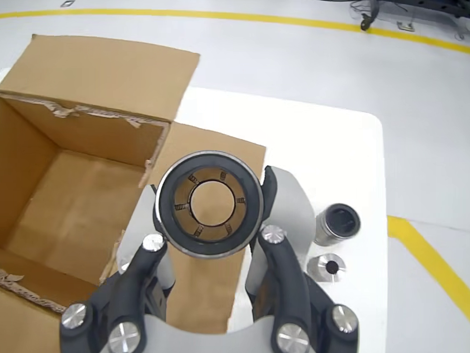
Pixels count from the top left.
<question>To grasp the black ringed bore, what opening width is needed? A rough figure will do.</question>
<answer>47 millimeters.</answer>
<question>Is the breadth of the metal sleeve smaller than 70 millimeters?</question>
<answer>Yes.</answer>
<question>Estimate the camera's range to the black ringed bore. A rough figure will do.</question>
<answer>100 millimeters.</answer>
